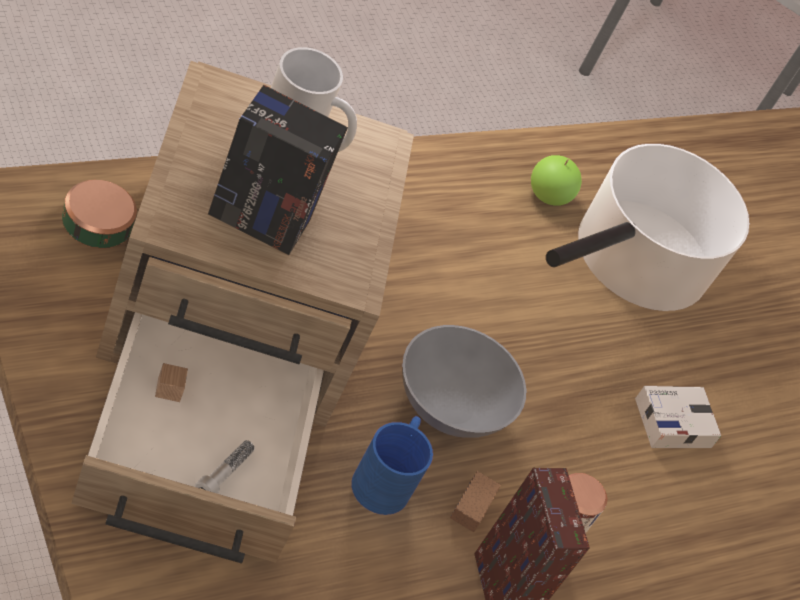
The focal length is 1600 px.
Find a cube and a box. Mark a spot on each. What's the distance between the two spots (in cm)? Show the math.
Cube: at (171, 382), depth ≈ 175.4 cm
Box: at (276, 169), depth ≈ 162.2 cm
Difference across the image ≈ 25.6 cm
Depth difference = 175.4 - 162.2 = 13.2 cm
Distance = sqrt(difference across the image^2 + depth difference^2) = sqrt(25.6^2 + 13.2^2) = 28.8 cm
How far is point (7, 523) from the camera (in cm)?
245.7
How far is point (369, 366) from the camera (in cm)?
191.8
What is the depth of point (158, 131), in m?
3.072
